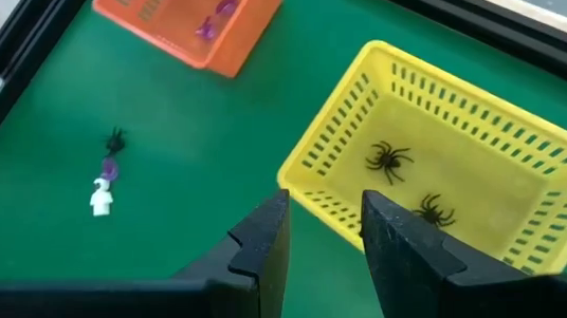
[INFO] nearer item, the spot at pixel 230,47 vs the spot at pixel 474,172: The spot at pixel 474,172
[INFO] range to the spot at pixel 426,8: 26.1 cm
[INFO] the spot at pixel 230,47 to the spot at pixel 474,172 dist: 20.6 cm
[INFO] the spot at pixel 146,132 depth (from camera): 34.5 cm
[INFO] nearest to cam (the spot at pixel 194,69|the spot at pixel 488,219): The spot at pixel 488,219
